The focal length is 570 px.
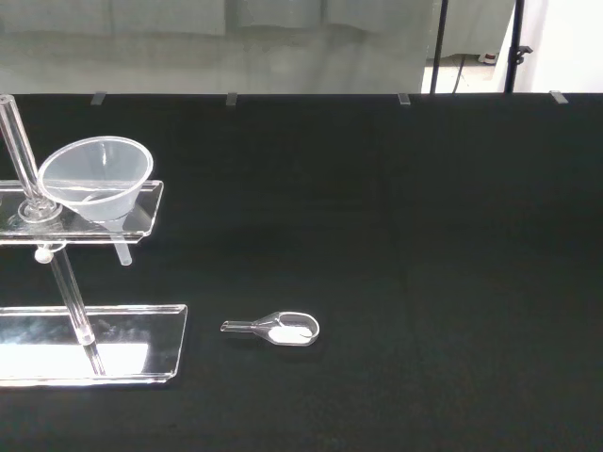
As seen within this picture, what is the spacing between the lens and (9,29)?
1175 millimetres

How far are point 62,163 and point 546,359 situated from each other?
51.4cm

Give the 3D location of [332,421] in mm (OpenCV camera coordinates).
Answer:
(27, 185, 549)

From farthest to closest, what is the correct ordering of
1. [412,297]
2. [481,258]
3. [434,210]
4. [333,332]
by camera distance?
[434,210] → [481,258] → [412,297] → [333,332]

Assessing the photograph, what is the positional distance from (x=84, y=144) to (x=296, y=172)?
0.407 meters

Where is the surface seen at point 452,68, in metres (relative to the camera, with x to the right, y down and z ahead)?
(0.700, -0.750, 2.727)

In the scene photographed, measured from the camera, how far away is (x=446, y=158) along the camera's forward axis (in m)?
0.904

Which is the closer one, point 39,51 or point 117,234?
point 117,234

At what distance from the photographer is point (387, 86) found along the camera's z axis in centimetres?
131.4

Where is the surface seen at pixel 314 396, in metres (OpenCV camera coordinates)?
(0.010, 0.168, 0.569)

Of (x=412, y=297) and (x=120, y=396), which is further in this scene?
(x=412, y=297)

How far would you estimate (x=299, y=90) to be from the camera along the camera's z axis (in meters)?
1.300

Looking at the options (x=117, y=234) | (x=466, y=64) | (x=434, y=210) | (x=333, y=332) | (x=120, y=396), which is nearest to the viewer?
(x=117, y=234)

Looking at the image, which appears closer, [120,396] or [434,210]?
[120,396]

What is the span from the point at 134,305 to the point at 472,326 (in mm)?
380

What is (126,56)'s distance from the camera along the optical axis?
1.229m

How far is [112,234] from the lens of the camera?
0.474 meters

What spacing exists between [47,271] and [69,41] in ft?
2.264

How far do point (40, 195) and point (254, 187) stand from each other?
15.08 inches

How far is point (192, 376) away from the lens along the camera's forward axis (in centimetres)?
58.5

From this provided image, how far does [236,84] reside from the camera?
1.285 meters

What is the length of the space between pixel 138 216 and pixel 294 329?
224 mm

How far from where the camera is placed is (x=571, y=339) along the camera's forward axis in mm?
633
